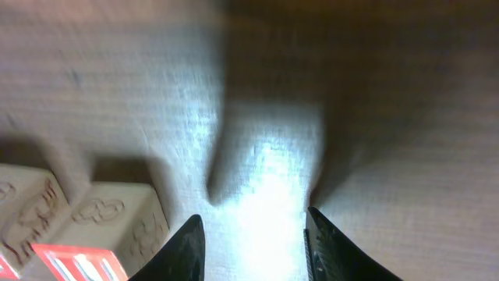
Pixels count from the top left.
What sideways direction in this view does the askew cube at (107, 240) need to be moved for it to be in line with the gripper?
right

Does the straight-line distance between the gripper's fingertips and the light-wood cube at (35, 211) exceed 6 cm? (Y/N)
Y.

